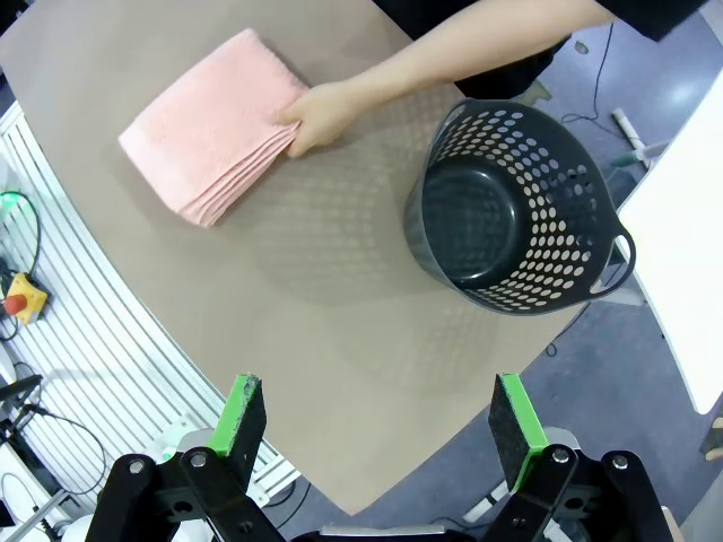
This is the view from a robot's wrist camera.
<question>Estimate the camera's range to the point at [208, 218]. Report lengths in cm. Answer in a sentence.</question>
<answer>Measured from the camera, the point at [208, 218] is 53.7 cm away.</answer>
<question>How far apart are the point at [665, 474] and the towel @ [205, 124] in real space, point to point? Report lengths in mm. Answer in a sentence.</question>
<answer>The real-world distance between the point at [665, 474] and the towel @ [205, 124] is approximately 2640 mm.</answer>
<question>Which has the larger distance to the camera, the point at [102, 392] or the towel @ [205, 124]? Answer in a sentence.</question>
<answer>Seen from the camera, of the point at [102, 392] and the towel @ [205, 124] the further one is the point at [102, 392].</answer>
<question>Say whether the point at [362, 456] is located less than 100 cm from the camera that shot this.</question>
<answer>Yes</answer>
